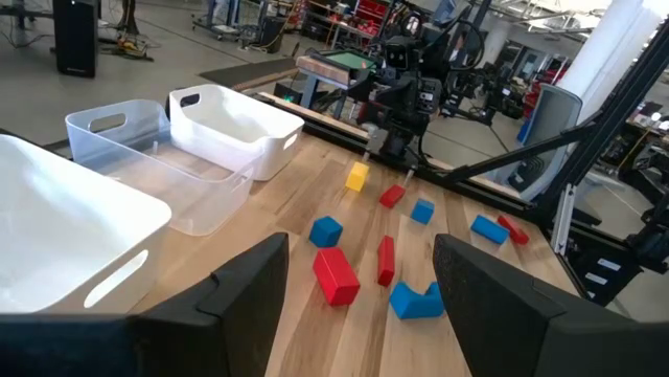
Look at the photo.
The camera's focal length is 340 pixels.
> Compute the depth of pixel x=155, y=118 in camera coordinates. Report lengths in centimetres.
Close to 48.5 cm.
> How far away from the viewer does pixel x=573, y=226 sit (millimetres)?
Depth: 741 mm.
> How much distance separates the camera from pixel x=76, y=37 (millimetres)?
Its depth is about 2632 mm.
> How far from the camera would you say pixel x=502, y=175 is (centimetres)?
Estimated at 206.5 cm.
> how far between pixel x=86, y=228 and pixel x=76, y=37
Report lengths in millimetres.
Around 3182 mm, point to point.
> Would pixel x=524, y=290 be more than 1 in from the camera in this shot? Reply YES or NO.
YES
